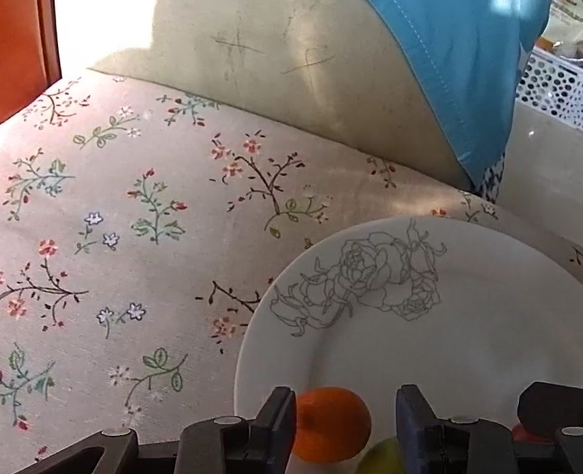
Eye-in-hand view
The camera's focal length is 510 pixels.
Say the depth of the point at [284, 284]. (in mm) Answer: 231
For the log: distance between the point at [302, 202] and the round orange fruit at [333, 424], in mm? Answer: 164
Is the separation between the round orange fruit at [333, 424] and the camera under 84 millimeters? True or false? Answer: False
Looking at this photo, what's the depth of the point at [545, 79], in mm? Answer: 1017
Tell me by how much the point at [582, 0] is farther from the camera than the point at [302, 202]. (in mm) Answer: 575
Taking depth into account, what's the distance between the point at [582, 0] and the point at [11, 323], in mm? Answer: 1114
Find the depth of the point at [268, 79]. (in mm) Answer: 311
